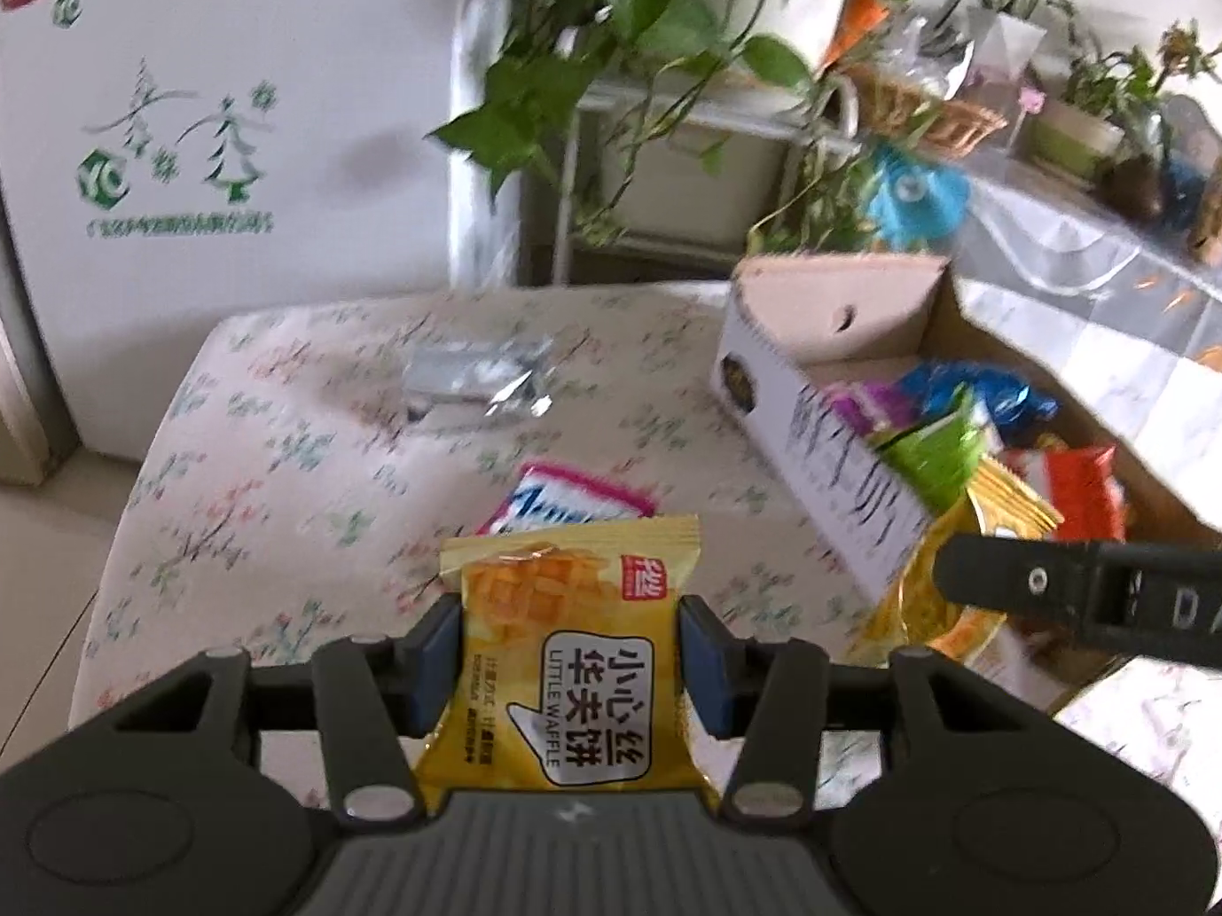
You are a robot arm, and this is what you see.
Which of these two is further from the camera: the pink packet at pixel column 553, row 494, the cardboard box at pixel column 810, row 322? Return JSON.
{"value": "cardboard box"}

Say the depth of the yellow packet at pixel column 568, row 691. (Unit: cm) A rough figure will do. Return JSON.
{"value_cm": 13}

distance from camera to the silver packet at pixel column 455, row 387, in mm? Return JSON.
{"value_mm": 345}

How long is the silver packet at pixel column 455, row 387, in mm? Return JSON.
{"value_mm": 78}

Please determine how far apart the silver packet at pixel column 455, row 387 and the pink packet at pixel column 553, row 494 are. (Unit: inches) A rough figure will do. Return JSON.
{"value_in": 3}

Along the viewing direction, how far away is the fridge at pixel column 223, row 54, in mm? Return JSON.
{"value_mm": 372}

